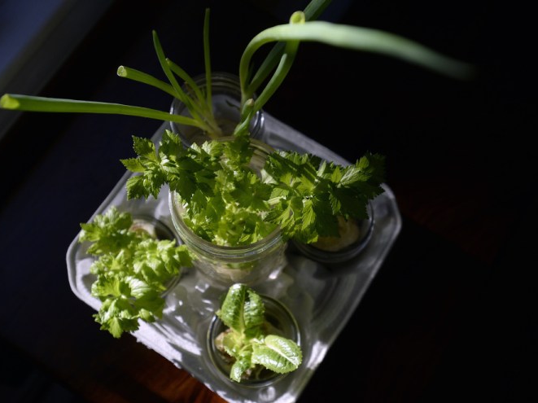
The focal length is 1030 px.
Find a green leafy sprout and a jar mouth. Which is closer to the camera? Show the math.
Green leafy sprout: at (253, 191), depth ~ 71.8 cm
Jar mouth: at (220, 110), depth ~ 89.5 cm
Depths: 71.8 < 89.5
Closer to the camera: green leafy sprout
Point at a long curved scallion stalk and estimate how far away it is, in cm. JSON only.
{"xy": [352, 42], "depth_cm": 59.0}
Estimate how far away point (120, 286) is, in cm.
76.9
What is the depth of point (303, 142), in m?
0.899
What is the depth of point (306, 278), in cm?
87.1
